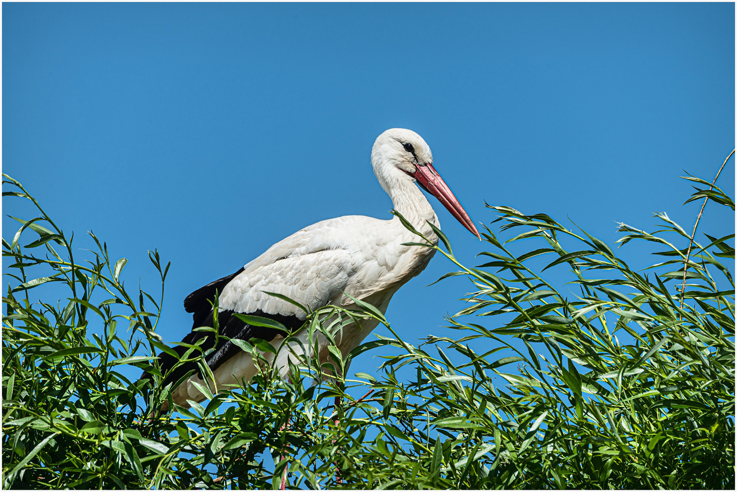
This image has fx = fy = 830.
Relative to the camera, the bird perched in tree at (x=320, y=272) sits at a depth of 143.8 centimetres.
